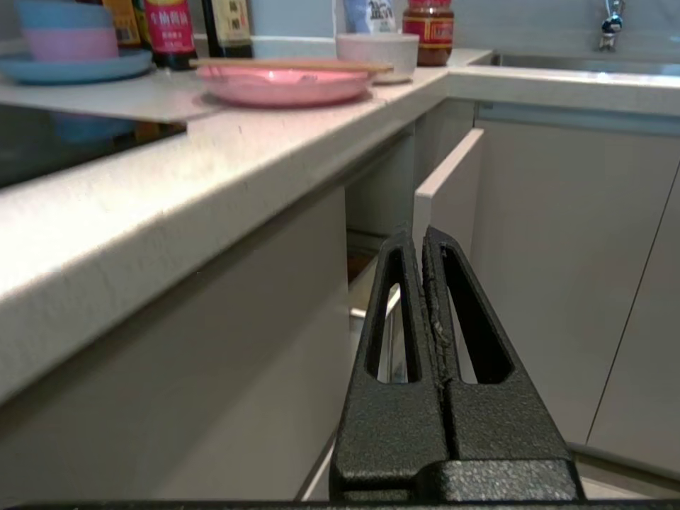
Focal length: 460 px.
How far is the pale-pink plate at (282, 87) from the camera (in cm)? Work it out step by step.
Real size ≈ 16.6 cm
Endpoints: (207, 85), (366, 90)
Apparent size = √((366 - 207)² + (90 - 85)²) = 159 px
Depth = focal length × real size / apparent size = 460 × 16.6 / 159 = 48.0 cm
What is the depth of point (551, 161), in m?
0.771
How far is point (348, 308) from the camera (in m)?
0.609
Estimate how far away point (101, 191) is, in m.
0.265
